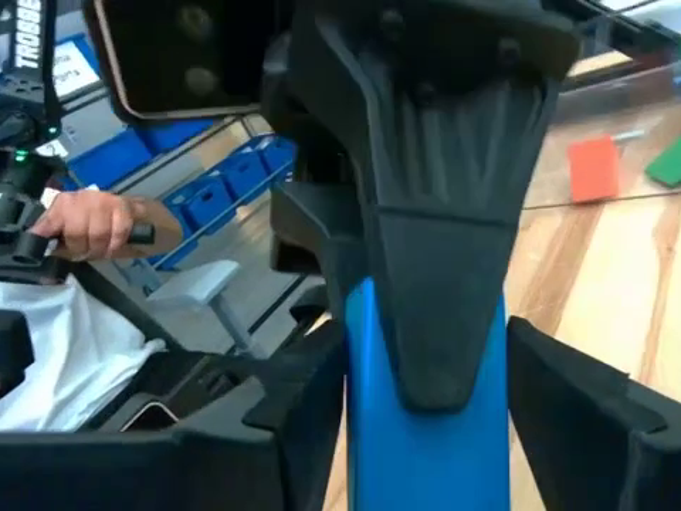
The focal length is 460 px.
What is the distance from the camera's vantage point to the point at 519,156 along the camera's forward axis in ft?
0.297

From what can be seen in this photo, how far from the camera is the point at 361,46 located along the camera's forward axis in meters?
0.090

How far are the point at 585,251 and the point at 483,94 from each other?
0.213m

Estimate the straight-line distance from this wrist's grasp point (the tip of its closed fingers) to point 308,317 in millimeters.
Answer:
265

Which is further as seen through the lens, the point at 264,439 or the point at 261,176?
the point at 261,176

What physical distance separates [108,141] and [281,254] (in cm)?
306.2

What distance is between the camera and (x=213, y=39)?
129 mm

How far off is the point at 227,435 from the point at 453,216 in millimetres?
53

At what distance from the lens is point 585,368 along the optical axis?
0.246 ft

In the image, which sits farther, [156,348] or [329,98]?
[156,348]

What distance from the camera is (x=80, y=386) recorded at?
0.678 m

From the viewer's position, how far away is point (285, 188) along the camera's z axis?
0.464ft

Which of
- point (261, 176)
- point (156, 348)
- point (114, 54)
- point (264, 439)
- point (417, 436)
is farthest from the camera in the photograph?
point (261, 176)

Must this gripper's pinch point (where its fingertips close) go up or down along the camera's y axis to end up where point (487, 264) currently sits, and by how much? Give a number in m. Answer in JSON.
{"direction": "up", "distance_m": 0.017}

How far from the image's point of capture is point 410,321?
80mm

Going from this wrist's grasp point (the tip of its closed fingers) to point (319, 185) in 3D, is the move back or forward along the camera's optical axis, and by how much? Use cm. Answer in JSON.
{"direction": "forward", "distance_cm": 3.7}

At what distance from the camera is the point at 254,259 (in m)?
2.916

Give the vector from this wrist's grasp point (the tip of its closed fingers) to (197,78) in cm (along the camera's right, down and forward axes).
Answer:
(-6.1, -6.9, 2.7)

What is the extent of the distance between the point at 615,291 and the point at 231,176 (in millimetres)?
3274

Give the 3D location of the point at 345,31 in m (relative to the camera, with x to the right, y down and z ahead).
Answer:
(0.001, -0.044, 0.090)

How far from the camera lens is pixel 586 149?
11.75 inches

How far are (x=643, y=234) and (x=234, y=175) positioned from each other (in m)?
3.258

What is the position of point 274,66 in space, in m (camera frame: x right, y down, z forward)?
(-0.017, -0.051, 0.125)

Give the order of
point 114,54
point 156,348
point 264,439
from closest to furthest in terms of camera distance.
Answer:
point 264,439 < point 114,54 < point 156,348

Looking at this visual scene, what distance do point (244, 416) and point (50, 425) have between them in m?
0.699

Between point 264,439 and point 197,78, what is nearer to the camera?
point 264,439

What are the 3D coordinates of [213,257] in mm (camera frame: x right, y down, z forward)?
(-853, 15, 3225)
